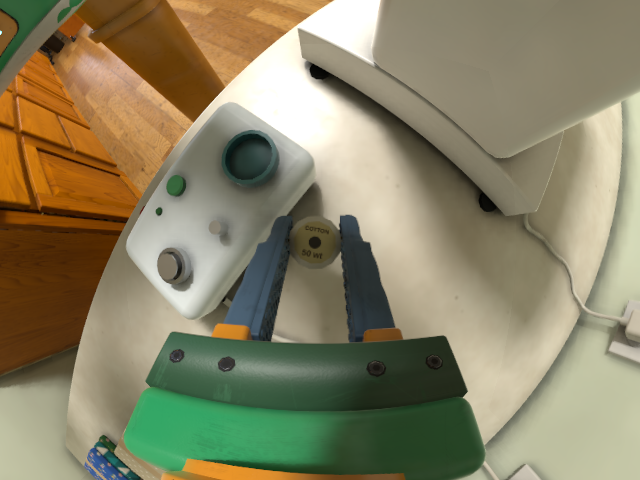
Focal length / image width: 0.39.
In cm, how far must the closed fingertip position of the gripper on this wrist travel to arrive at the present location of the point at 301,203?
7.9

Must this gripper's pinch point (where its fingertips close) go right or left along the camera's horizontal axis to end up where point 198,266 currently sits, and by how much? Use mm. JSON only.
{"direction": "left", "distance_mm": 94}

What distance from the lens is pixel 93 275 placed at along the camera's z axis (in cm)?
56.9

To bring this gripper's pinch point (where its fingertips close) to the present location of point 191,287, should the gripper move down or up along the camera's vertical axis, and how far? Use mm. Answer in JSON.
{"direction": "down", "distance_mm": 48}

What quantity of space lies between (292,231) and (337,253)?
30 millimetres

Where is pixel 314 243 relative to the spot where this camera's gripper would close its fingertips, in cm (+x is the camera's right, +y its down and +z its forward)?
(-0.1, 1.1, -2.1)

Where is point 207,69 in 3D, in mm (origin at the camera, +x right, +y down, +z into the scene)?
(-256, -388, 435)

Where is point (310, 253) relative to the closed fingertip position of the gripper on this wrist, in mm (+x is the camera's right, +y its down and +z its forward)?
(-3, 17, -21)

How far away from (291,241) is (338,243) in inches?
1.10

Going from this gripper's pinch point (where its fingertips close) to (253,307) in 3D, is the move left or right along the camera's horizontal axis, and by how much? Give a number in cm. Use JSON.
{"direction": "left", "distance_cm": 2.2}

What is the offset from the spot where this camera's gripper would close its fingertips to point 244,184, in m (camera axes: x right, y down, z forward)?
(-0.052, -0.031, 0.002)

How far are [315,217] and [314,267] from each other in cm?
3.0

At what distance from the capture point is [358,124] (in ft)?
0.788

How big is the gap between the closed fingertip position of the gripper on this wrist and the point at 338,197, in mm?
82

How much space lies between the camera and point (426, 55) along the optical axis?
132 mm

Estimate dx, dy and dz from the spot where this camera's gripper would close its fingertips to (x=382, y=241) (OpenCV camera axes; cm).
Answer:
(6.3, 1.1, 7.0)

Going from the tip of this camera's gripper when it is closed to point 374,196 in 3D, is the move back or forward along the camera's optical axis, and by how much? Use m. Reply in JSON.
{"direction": "forward", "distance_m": 0.071}

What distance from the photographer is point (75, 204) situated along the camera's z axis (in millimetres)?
446

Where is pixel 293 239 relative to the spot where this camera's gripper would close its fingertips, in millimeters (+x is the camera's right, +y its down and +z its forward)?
(-13, 9, -20)

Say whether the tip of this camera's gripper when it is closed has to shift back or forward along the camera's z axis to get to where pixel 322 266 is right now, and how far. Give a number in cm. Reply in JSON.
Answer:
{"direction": "back", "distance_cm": 2.1}
